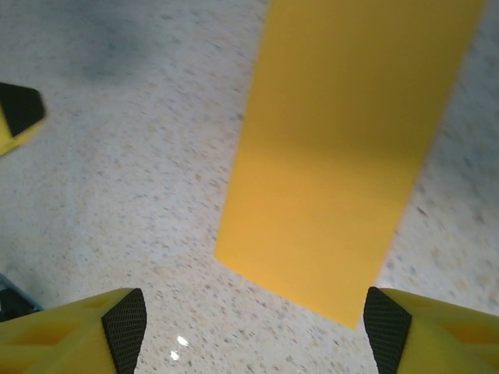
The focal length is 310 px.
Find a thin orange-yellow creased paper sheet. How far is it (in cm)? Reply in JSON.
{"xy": [354, 78], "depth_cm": 14.6}
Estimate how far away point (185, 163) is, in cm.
21.3
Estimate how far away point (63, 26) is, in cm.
27.1
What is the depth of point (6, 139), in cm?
15.3
